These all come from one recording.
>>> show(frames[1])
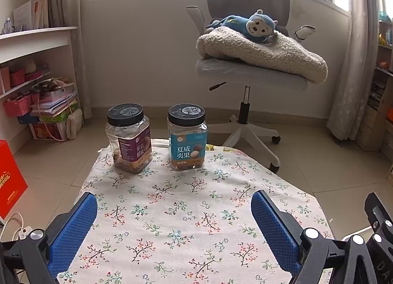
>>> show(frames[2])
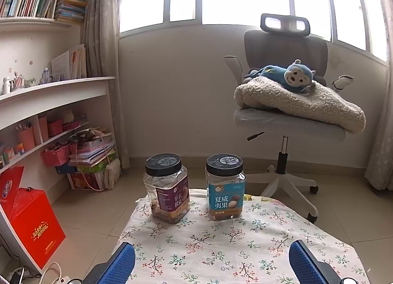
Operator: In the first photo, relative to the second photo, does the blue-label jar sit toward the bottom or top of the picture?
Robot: Top
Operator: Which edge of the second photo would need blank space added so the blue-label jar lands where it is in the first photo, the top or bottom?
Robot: Bottom
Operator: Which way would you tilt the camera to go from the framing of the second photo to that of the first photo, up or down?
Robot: Down
